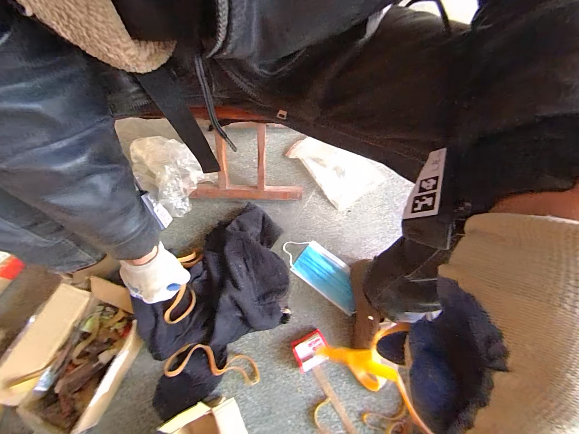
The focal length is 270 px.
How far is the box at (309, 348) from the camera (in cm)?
54.8
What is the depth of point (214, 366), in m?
0.510
